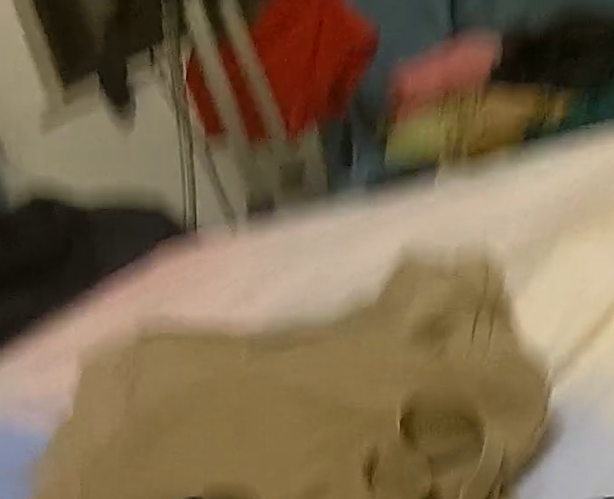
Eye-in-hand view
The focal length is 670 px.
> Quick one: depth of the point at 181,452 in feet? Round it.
Its depth is about 1ft.
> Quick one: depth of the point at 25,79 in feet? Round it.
Its depth is about 6ft.
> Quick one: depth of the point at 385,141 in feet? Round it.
Its depth is about 5ft.
